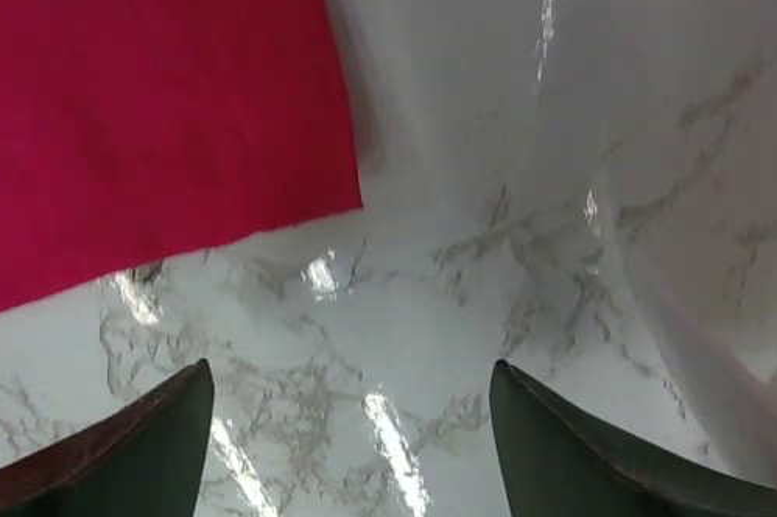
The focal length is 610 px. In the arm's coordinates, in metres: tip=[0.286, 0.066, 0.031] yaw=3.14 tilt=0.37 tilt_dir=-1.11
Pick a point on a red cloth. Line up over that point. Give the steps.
Red cloth: at (103, 95)
Going straight down, the gripper lands at: (362, 335)
Error right in the image: about -0.059 m
Error up in the image: about 0.063 m
Image right, in the arm's axes = (cos(yaw), sin(yaw)) = (cos(3.14), sin(3.14)) = (-1.000, 0.002)
Image up, in the arm's axes = (-sin(yaw), cos(yaw)) = (-0.002, -1.000)
Move = error right * image right + error up * image up = -0.059 * (-1.000, 0.002) + 0.063 * (-0.002, -1.000) = (0.059, -0.063) m
New position = tip + move = (0.286, 0.066) + (0.059, -0.063) = (0.345, 0.003) m
Distance to move = sqrt(0.059^2 + (-0.063)^2) = 0.086 m
Lined up before moving (within 0.02 m)? 0.086 >= 0.02, so no
